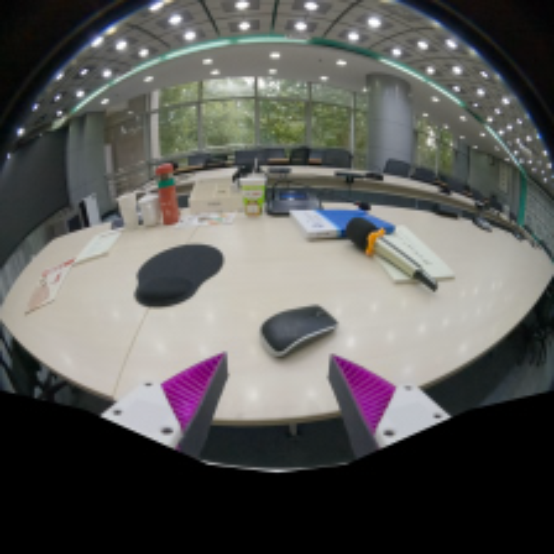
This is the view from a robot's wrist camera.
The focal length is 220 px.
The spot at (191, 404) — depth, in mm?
~91 mm.
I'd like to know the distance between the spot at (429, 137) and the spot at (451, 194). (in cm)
~394.9 cm.
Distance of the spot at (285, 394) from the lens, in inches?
~8.7 in.
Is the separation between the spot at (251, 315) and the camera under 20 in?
Yep.
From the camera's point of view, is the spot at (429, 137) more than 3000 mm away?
Yep.
